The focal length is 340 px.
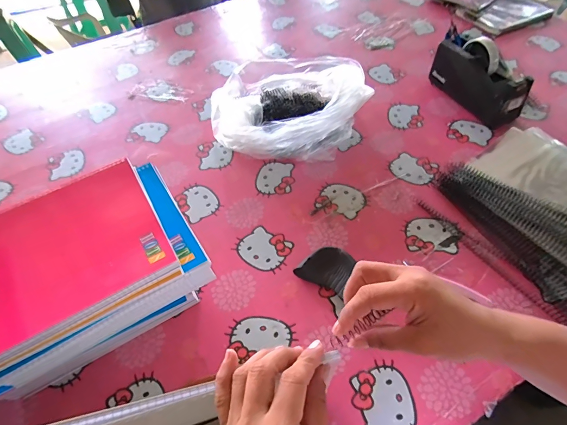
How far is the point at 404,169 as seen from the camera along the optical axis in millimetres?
643

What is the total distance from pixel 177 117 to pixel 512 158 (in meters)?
0.730

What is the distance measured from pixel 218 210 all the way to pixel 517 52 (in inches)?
34.28

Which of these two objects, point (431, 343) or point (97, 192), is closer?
point (431, 343)

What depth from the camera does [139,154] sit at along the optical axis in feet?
2.308

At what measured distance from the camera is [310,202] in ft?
1.999

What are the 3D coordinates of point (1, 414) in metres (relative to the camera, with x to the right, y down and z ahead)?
(-0.360, 0.259, 0.438)

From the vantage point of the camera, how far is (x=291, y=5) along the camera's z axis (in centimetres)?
106.4

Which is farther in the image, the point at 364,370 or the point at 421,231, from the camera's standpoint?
the point at 421,231

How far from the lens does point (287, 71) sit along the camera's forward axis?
29.93 inches

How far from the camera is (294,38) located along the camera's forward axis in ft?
3.116

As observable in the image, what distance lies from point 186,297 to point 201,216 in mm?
182

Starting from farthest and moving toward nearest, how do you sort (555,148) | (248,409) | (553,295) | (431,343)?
(555,148), (553,295), (431,343), (248,409)

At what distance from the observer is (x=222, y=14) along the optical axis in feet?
3.480

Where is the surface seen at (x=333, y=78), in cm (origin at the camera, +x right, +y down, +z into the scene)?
(10.0, -26.7, 68.4)

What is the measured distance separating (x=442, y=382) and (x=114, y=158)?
0.688 meters

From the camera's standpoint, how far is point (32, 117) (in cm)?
79.5

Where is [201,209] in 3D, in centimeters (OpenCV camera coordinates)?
(-14.6, -0.5, 61.2)

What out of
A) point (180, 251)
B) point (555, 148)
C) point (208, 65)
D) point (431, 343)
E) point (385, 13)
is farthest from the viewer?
point (385, 13)

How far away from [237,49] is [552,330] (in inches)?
36.48

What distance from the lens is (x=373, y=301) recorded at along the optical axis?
0.256m

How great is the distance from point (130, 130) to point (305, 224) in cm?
45.1

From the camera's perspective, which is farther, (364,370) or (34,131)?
(34,131)
